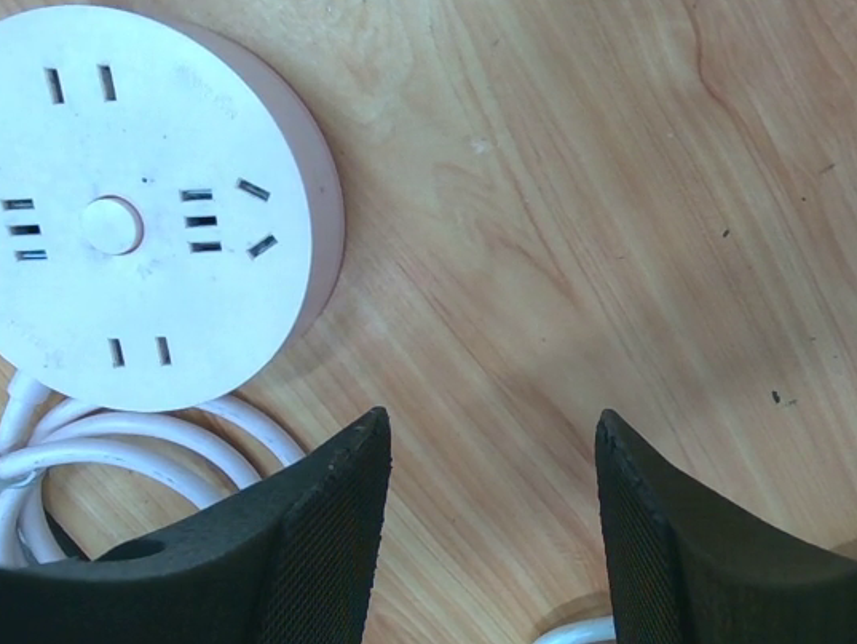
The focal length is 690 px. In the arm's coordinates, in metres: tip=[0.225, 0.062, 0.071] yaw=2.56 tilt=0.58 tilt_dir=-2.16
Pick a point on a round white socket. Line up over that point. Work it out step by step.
Round white socket: at (128, 194)
Where the gripper would land: (497, 344)
Gap right in the image ≈ -0.089 m
Gap up in the image ≈ 0.046 m
Image right, in the arm's axes = (cos(yaw), sin(yaw)) = (cos(2.56), sin(2.56)) = (-0.836, 0.549)
Image up, in the arm's axes = (-sin(yaw), cos(yaw)) = (-0.549, -0.836)
Move = gap right × image right + gap up × image up = -0.089 × (-0.836, 0.549) + 0.046 × (-0.549, -0.836) = (0.049, -0.087) m
New position = tip + move = (0.225, 0.062) + (0.049, -0.087) = (0.274, -0.025) m
Distance to move = √(0.049² + (-0.087)²) = 0.100 m
Lined up to begin with (within 0.02 m)? 0.100 ≥ 0.02, so no
